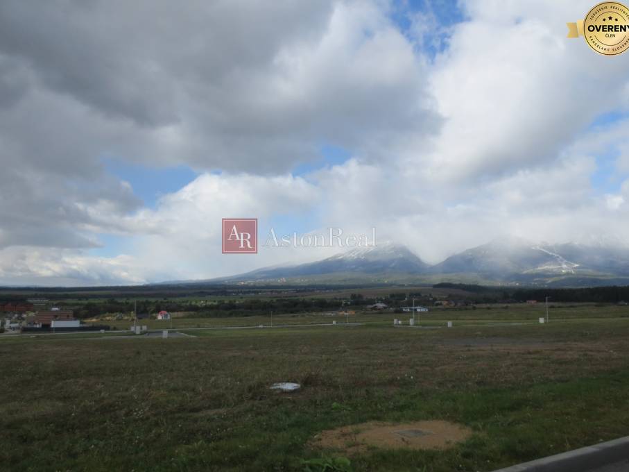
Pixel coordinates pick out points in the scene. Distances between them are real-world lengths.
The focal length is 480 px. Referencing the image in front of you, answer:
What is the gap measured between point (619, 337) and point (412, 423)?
1171 inches

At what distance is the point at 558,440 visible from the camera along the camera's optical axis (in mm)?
8203

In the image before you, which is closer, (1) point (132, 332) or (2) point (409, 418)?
(2) point (409, 418)

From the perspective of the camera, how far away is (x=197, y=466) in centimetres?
752

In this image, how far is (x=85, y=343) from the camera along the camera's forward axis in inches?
1679

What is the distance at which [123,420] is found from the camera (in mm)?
11528

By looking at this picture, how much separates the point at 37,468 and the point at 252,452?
373cm

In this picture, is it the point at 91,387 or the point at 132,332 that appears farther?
the point at 132,332

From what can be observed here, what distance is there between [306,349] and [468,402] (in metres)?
20.2

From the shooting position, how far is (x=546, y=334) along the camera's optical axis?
3990cm

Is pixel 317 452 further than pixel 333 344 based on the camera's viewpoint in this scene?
No

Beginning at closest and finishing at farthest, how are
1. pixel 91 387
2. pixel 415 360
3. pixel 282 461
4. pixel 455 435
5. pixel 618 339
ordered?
1. pixel 282 461
2. pixel 455 435
3. pixel 91 387
4. pixel 415 360
5. pixel 618 339

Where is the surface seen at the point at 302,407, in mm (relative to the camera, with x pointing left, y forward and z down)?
(328, 12353, 4426)

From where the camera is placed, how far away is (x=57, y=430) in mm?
10816

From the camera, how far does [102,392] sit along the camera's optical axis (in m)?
15.6

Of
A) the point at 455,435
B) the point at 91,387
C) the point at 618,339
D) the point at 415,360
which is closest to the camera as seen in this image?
the point at 455,435

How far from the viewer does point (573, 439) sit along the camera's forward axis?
825 cm

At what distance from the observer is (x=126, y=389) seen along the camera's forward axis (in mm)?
16084

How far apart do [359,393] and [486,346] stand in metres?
18.8

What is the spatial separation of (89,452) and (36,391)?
935 centimetres

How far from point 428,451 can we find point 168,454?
14.7ft

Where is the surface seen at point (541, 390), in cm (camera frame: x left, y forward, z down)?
(-605, 1298, 413)

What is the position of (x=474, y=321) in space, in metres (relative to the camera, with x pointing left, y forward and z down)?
(-24.94, 75.69, 13.46)
